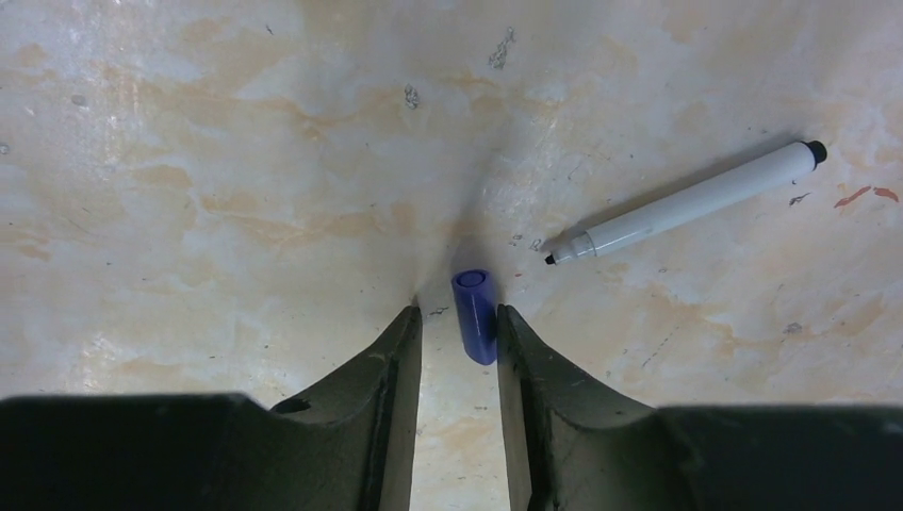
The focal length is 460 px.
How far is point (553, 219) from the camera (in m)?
0.14
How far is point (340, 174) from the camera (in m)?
0.13
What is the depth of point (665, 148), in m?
0.13
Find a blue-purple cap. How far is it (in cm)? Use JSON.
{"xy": [472, 282], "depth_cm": 14.0}
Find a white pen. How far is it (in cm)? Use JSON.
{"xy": [794, 160], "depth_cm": 13.1}
